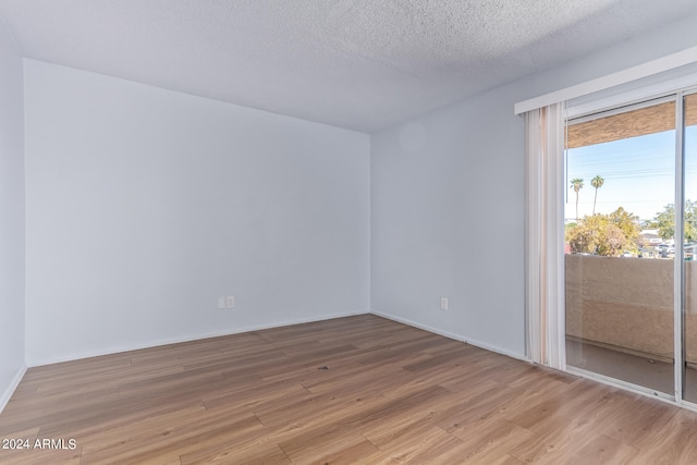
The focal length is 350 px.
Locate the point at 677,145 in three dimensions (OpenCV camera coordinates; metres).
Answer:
(2.23, -0.59, 2.38)

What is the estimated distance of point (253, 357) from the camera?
129 inches

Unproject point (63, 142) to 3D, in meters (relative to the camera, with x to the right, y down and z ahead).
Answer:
(-2.54, -0.80, 3.13)

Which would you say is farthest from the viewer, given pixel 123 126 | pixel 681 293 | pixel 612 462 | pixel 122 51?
pixel 123 126

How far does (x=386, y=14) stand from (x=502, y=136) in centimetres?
173

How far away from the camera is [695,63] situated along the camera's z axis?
2.25 m

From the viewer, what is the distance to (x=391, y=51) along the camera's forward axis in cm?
279

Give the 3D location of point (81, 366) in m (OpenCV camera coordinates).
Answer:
(-2.29, 1.15, 3.01)

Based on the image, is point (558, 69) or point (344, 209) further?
point (344, 209)

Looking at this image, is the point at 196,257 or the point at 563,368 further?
the point at 196,257

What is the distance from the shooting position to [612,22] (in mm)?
2357

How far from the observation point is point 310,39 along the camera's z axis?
2621mm

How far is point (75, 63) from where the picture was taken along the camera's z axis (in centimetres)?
306

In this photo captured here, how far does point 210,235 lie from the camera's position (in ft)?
12.7

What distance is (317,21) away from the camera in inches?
94.2

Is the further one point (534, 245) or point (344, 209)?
point (344, 209)

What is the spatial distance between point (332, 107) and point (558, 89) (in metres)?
2.26

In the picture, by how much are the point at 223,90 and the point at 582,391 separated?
4.11 meters

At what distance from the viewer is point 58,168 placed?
10.2ft

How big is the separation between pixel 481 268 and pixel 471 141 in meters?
1.34

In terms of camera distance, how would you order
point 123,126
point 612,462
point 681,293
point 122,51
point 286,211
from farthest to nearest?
point 286,211, point 123,126, point 122,51, point 681,293, point 612,462

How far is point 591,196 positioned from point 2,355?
14.6 feet

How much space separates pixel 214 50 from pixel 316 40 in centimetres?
84
